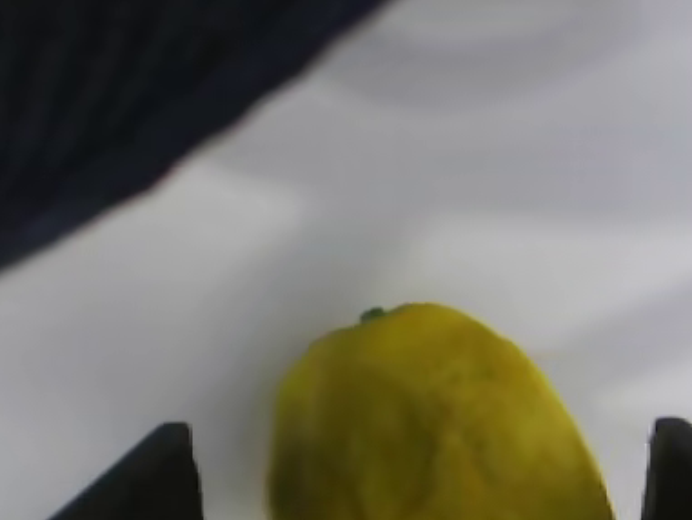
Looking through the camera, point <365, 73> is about 17 cm away.
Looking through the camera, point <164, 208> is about 16 cm away.
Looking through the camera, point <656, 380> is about 18 cm away.
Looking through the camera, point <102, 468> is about 15 cm away.
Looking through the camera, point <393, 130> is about 17 cm away.
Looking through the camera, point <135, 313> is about 16 cm away.
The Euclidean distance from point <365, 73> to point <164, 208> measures 5 cm.
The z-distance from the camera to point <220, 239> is 16 cm.
